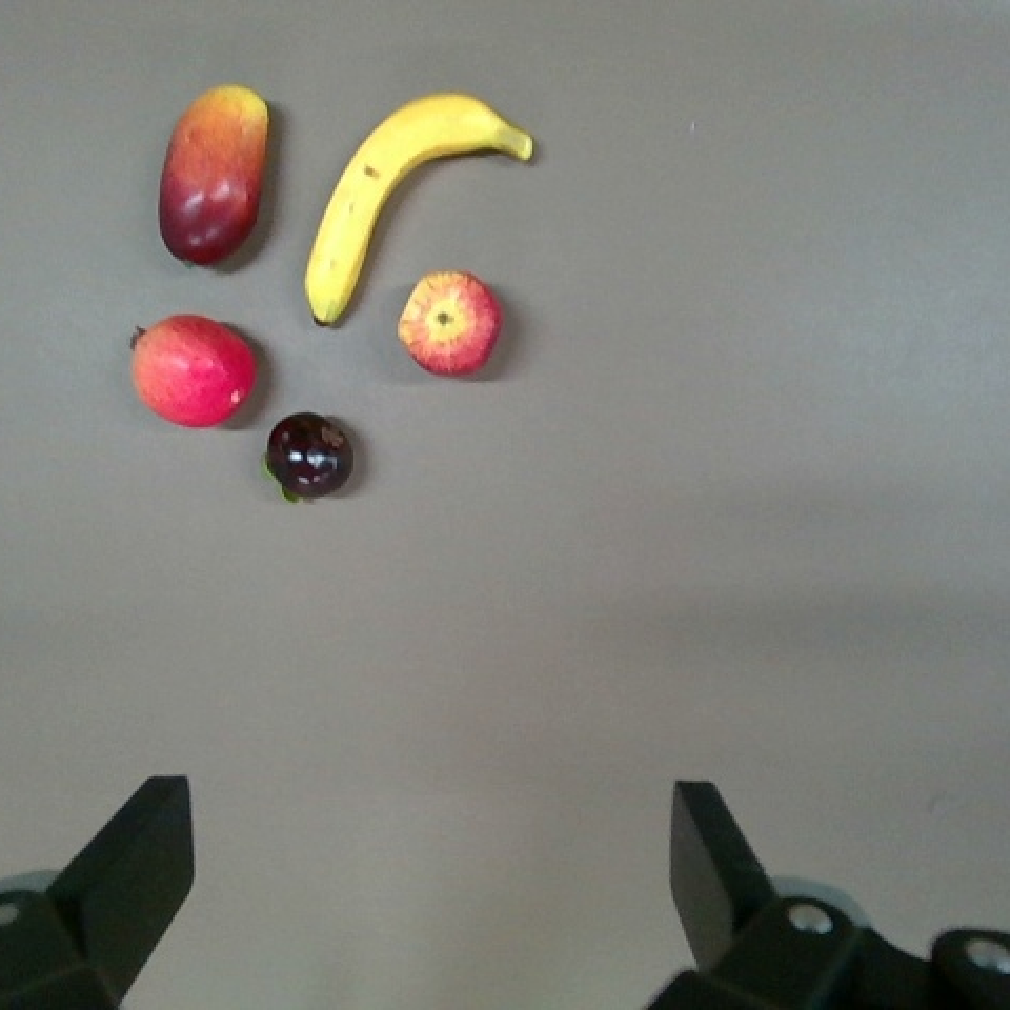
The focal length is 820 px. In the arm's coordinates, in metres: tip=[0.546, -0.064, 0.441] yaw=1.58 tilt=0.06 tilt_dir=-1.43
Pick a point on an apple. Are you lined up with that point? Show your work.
Apple: pixel (449, 320)
Where the gripper would land: (505, 540)
Offset right in the image ~ -0.032 m
Offset up in the image ~ 0.151 m
Image right, in the arm's axes = (cos(yaw), sin(yaw)) = (cos(1.58), sin(1.58)) = (-0.009, 1.000)
Image up, in the arm's axes = (-sin(yaw), cos(yaw)) = (-1.000, -0.009)
Move = offset right * image right + offset up * image up = -0.032 * (-0.009, 1.000) + 0.151 * (-1.000, -0.009) = (-0.151, -0.033) m
Goal = tip + move = (0.546, -0.064) + (-0.151, -0.033) = (0.395, -0.097) m
Distance to move = sqrt((-0.151)**2 + (-0.033)**2) = 0.155 m
Lined up (within 0.02 m)? 0.155 >= 0.02, so no
